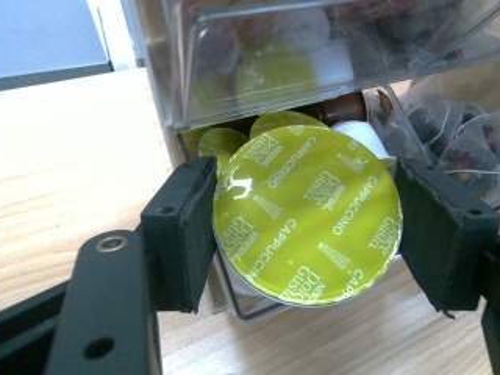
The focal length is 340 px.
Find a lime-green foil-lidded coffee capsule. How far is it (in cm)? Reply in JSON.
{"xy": [308, 210], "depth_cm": 8.4}
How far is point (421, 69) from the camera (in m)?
0.183
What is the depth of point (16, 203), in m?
0.276
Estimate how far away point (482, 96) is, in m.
0.270
